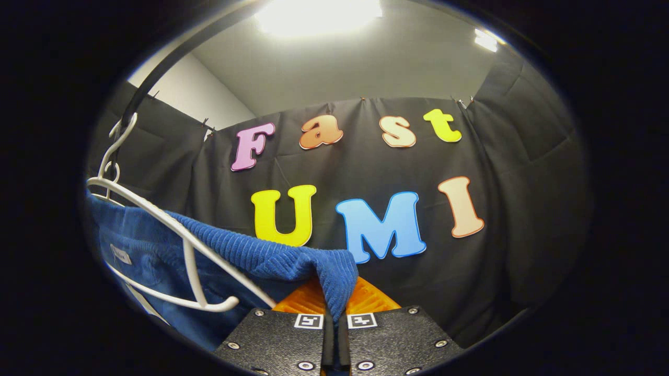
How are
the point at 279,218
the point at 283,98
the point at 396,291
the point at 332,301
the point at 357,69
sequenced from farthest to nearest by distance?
the point at 283,98 > the point at 357,69 > the point at 279,218 > the point at 396,291 > the point at 332,301

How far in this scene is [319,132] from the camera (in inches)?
32.23

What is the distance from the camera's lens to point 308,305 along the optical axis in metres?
0.081

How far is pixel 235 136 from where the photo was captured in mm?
901

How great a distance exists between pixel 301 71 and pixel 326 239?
238.6cm

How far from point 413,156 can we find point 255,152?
81.3 cm

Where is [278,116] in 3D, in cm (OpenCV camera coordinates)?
(-35.6, -53.5, 91.1)

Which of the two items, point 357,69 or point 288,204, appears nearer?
point 288,204

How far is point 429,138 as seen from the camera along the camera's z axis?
714 millimetres

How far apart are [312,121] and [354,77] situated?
1.835 metres

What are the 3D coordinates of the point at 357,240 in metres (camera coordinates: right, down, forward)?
(0.082, 0.206, 0.599)

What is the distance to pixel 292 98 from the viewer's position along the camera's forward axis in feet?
7.341

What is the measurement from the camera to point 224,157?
2.761 ft

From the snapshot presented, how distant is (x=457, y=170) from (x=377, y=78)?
2204mm

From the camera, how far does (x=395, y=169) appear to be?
2.238ft

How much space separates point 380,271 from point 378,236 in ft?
0.495

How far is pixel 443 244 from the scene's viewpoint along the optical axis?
0.530m

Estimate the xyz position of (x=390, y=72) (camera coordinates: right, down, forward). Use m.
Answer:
(0.793, -1.969, 1.749)

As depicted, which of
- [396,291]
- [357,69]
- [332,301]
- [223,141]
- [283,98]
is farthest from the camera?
[283,98]

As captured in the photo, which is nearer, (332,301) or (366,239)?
(332,301)

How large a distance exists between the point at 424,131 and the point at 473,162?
0.317 m

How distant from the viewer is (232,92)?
179.1cm

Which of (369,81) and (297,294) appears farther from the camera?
(369,81)
